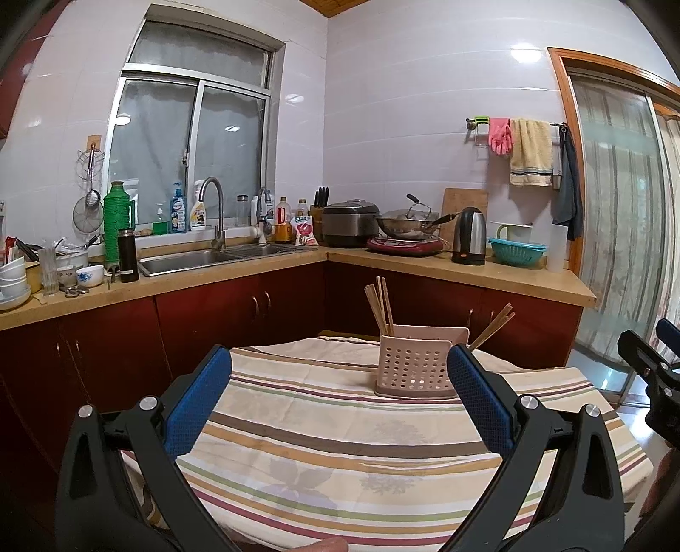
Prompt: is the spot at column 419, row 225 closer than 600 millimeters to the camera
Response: No.

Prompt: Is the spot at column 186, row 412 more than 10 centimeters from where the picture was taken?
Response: No.

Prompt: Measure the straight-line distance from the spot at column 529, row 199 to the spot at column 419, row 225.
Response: About 64.4 centimeters.

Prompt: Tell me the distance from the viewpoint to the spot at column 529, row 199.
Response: About 105.3 centimeters.

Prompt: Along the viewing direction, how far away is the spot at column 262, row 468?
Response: About 30.9 centimeters.

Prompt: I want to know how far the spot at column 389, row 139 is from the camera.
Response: About 151.0 centimeters.

